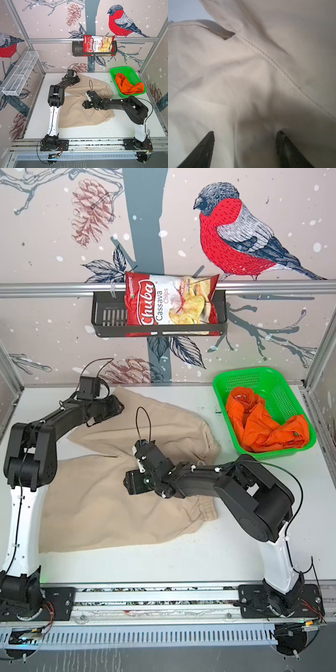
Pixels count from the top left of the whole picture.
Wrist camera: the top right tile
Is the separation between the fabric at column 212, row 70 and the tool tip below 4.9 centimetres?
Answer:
No
